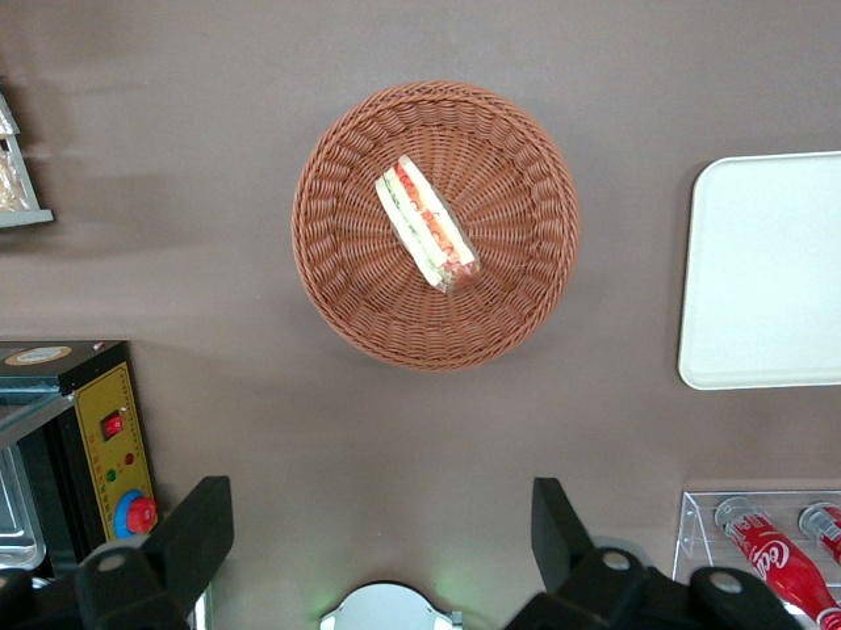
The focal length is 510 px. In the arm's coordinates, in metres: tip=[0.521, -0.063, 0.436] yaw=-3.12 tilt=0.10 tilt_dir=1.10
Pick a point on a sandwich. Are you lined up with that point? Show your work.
Sandwich: at (426, 226)
Where the gripper would land: (429, 271)
Error right in the image ≈ 0.000 m
Error up in the image ≈ 0.058 m
Image right, in the arm's axes = (cos(yaw), sin(yaw)) = (cos(-3.12), sin(-3.12)) = (-1.000, -0.022)
Image up, in the arm's axes = (-sin(yaw), cos(yaw)) = (0.022, -1.000)
Move = error right × image right + error up × image up = 0.000 × (-1.000, -0.022) + 0.058 × (0.022, -1.000) = (0.001, -0.058) m
Target = tip + move = (0.521, -0.063) + (0.001, -0.058) = (0.522, -0.121) m
Length of the move = √(0.001² + (-0.058)²) = 0.058 m
Lined up (within 0.02 m)? 0.058 ≥ 0.02, so no
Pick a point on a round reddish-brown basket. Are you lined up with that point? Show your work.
Round reddish-brown basket: at (342, 263)
Where the gripper would land: (429, 271)
Error right in the image ≈ -0.098 m
Error up in the image ≈ 0.011 m
Image right, in the arm's axes = (cos(yaw), sin(yaw)) = (cos(-3.12), sin(-3.12)) = (-1.000, -0.022)
Image up, in the arm's axes = (-sin(yaw), cos(yaw)) = (0.022, -1.000)
Move = error right × image right + error up × image up = -0.098 × (-1.000, -0.022) + 0.011 × (0.022, -1.000) = (0.098, -0.009) m
Target = tip + move = (0.521, -0.063) + (0.098, -0.009) = (0.619, -0.072) m
Length of the move = √(0.098² + (-0.009)²) = 0.098 m
Lined up (within 0.02 m)? 0.098 ≥ 0.02, so no
